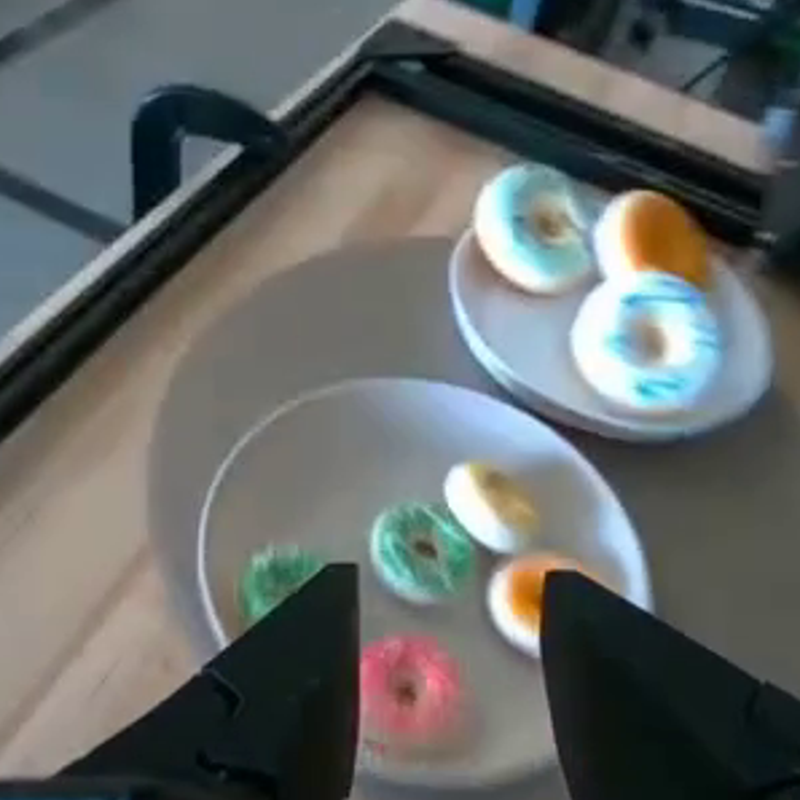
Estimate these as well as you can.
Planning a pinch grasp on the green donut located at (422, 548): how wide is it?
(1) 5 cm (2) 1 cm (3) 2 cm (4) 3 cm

1

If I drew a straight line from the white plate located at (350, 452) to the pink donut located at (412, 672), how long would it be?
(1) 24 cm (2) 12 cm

2

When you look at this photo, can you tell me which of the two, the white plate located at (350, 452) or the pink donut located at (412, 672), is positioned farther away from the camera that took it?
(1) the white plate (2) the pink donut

1

